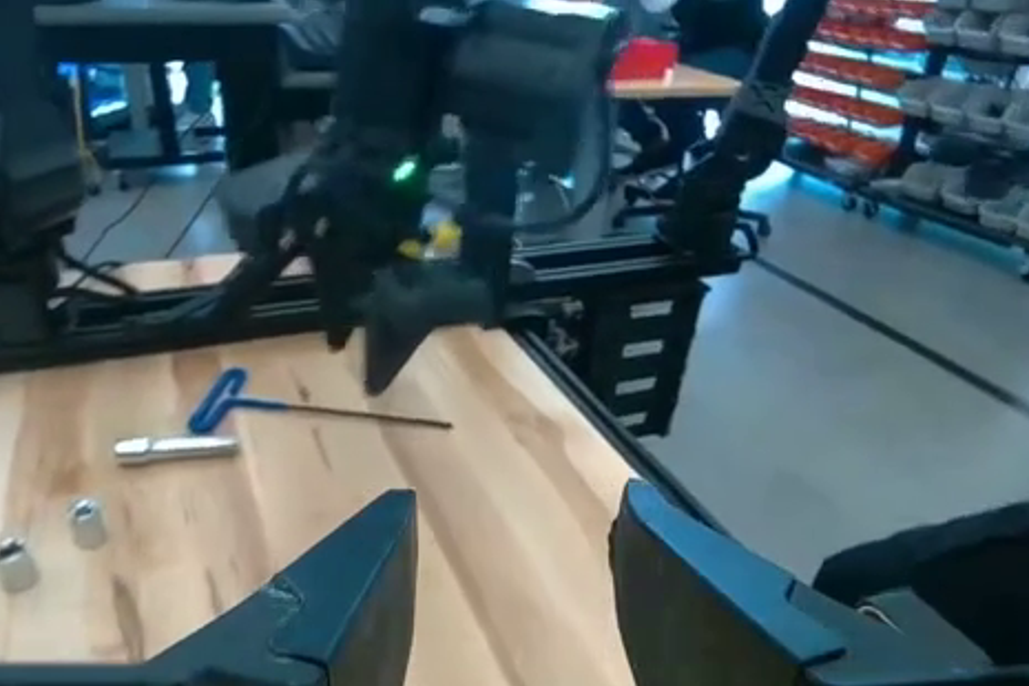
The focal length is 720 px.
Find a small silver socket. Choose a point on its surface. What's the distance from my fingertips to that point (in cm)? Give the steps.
Where the fingertips would meet: at (523, 522), depth ≈ 11.0 cm
Small silver socket: at (16, 567), depth ≈ 34.6 cm
Forward = object depth − fingertip depth = 34.6 − 11.0 = 23.6 cm
Right of the fingertips ≈ -22.4 cm
Down from the fingertips ≈ 6.4 cm
Distance = √(forward² + right² + down²) = √(23.6² + (-22.4)² + 6.4²) = 33.2 cm
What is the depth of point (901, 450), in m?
1.722
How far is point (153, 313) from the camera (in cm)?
56.5
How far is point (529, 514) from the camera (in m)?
0.415
